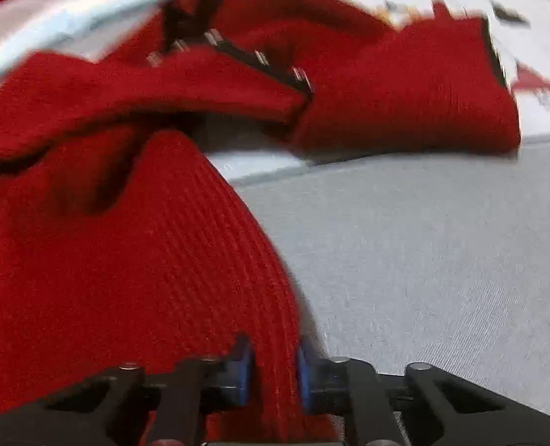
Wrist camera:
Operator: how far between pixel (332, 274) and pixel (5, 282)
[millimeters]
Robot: Just about 198 mm.
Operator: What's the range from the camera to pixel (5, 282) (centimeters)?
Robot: I'd estimate 17.0 cm.
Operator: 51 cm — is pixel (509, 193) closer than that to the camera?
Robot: yep
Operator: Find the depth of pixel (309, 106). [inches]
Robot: Pixel (309, 106) sits about 9.1 in away.
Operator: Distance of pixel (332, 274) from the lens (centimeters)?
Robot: Pixel (332, 274) sits about 22.0 cm away.
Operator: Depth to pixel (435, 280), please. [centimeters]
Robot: It's about 20.7 cm away.
